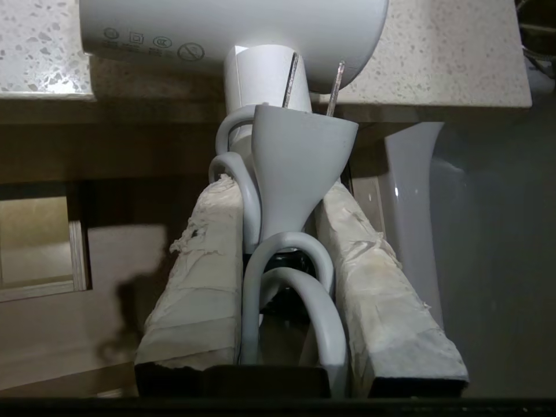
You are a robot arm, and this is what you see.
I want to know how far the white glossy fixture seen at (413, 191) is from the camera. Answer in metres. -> ~0.466 metres.
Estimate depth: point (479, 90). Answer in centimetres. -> ~22.1 centimetres.
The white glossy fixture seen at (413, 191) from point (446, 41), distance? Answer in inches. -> ~10.7 inches.
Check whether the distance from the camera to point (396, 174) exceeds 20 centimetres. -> Yes.
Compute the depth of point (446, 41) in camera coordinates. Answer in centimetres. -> ~21.3 centimetres.
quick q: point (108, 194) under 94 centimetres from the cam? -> Yes.
